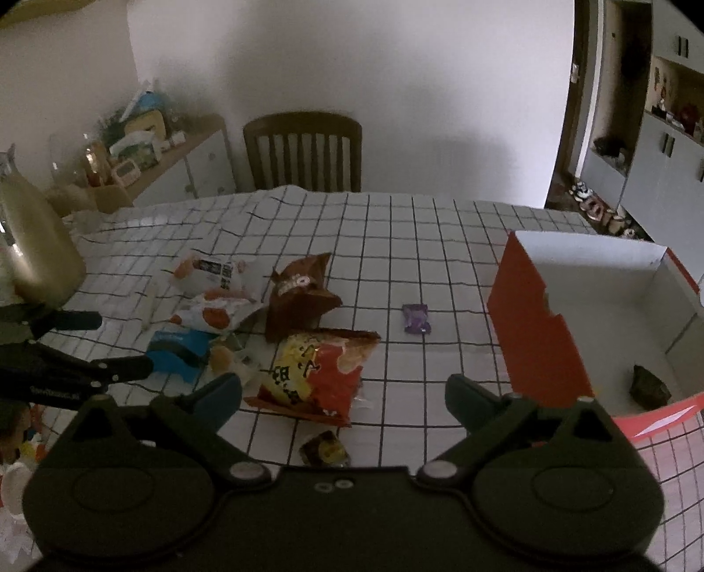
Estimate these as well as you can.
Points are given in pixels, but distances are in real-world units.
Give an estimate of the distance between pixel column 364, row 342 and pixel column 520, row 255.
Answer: 16.8 centimetres
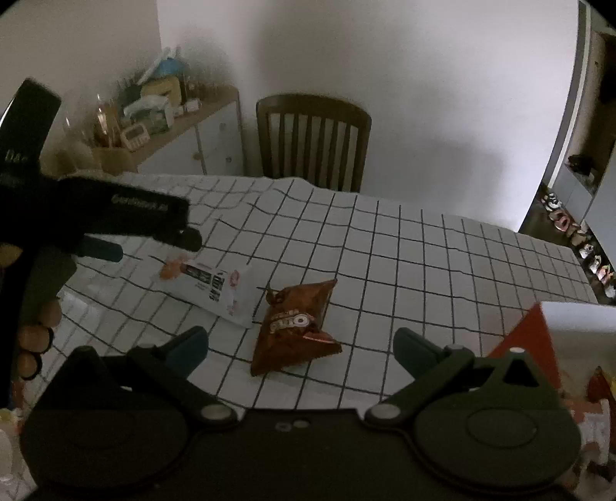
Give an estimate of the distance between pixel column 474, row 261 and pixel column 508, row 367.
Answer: 36.0 centimetres
